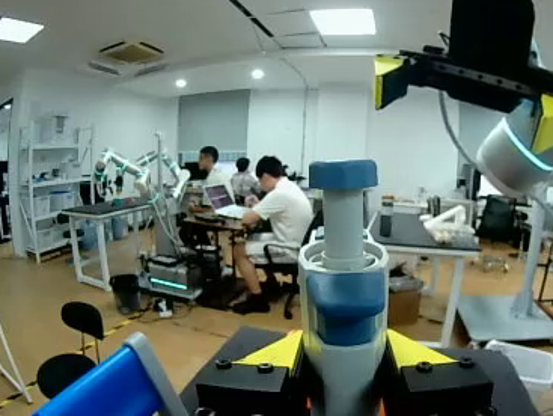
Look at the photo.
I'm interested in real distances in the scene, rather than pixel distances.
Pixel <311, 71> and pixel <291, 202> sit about 2.75 meters from each other.
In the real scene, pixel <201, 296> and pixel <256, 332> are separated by 2.02 meters, point to point.
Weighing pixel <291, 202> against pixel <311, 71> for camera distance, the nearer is pixel <291, 202>.
